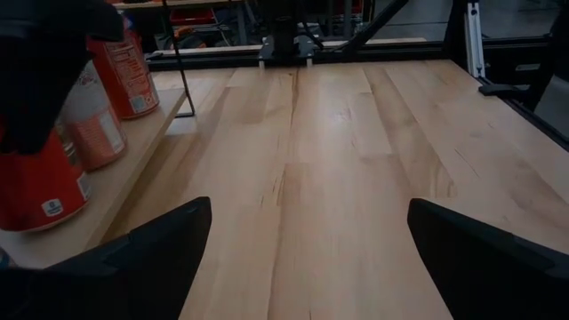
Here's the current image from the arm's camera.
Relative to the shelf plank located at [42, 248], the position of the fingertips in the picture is higher.
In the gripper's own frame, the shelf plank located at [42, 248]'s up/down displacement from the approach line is 7.6cm down.
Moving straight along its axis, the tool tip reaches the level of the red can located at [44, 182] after 9.4cm.
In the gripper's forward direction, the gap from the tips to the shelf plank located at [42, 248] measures 7.9cm.
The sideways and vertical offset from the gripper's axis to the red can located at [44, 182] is 18.7cm left and 3.0cm down.
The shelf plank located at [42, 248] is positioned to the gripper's left.
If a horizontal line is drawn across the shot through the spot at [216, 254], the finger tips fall above it.
